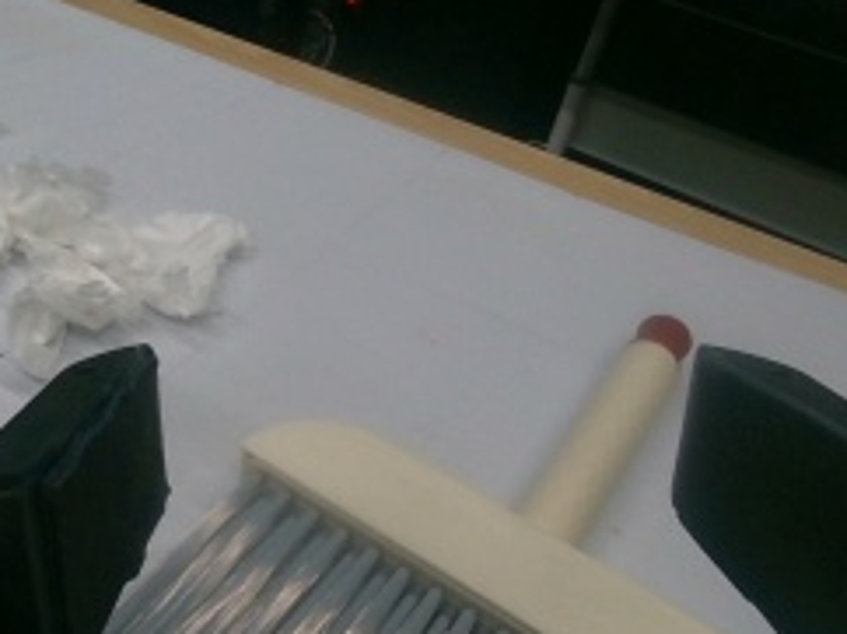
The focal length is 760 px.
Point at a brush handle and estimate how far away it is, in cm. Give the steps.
Position in the image: (565, 502)
Edge pixels: (587, 411), (638, 442)
Size in pixels = √((638 - 587)² + (442 - 411)²) = 60 px
Real size ≈ 2.0 cm
Distance from the camera = focal length × real size / size in pixels = 760 × 2.0 / 60 = 25.3 cm
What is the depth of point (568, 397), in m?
0.289
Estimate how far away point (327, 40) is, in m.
1.853
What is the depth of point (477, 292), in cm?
33.4
